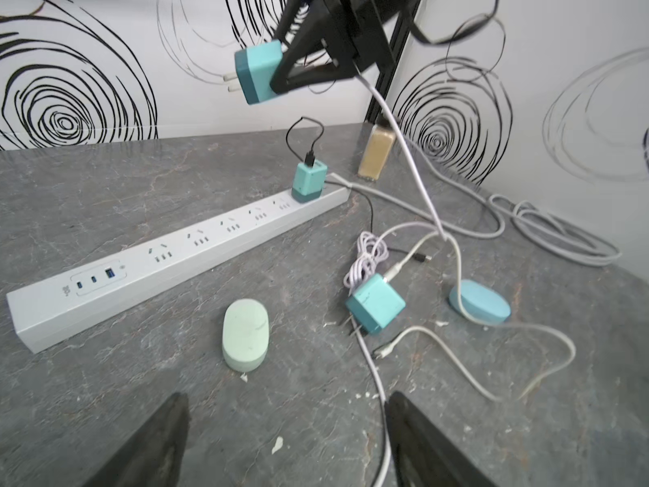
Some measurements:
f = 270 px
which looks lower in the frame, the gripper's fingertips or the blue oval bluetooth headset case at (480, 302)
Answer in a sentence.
The gripper's fingertips are lower in the frame.
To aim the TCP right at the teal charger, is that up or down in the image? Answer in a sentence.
Go up.
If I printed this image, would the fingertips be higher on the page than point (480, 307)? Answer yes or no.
No.
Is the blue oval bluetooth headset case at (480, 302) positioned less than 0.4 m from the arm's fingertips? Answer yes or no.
Yes.
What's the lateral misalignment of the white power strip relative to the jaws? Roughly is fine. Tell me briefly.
Probably 0.12 m to the left.
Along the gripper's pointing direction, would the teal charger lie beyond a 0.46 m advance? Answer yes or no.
No.
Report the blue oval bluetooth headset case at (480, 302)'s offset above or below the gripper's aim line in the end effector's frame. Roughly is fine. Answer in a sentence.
You'd move 0.11 m down.
